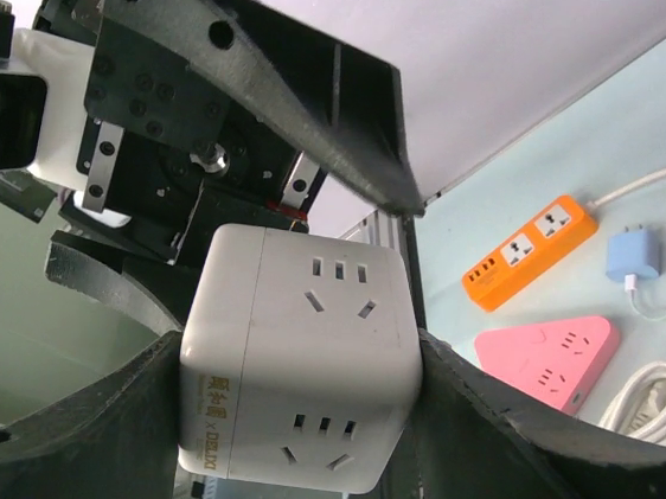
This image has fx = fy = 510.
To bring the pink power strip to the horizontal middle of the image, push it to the left.
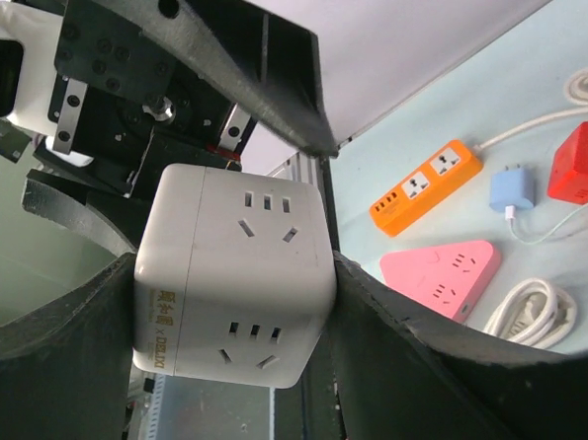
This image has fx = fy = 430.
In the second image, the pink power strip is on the right.
